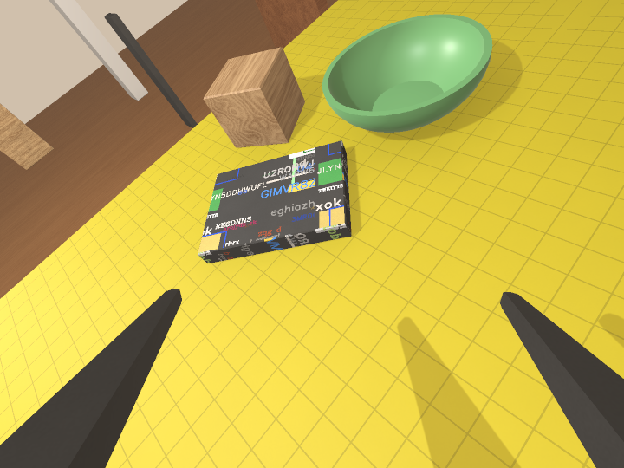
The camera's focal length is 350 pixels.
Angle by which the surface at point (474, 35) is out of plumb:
11 degrees
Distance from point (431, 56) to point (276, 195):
6.5 in
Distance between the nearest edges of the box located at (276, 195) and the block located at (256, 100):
1.2 in
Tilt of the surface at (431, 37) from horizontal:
62 degrees
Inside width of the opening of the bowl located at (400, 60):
4.2 in
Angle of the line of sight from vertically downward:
41 degrees
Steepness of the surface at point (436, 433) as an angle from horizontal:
0 degrees
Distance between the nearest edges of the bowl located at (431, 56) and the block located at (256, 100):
1.5 in
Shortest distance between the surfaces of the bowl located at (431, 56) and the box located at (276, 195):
0.5 in
